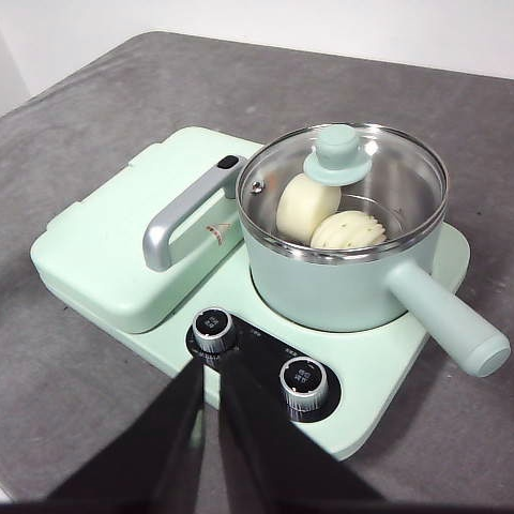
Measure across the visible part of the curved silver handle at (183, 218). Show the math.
Physical size ≈ 13.2 cm
Opposite edges: (145, 260), (241, 156)
Apparent size = sqrt((241 - 145)^2 + (260 - 156)^2) = 142 px
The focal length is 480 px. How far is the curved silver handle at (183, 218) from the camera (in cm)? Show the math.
Depth = focal length * physical size / apparent size = 480 * 13.2 / 142 = 44.6 cm
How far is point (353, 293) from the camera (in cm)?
34.8
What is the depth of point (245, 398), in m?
0.096
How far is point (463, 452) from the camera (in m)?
0.358
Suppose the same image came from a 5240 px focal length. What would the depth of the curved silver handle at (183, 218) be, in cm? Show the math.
Depth = focal length * physical size / apparent size = 5240 * 13.2 / 142 = 487.1 cm
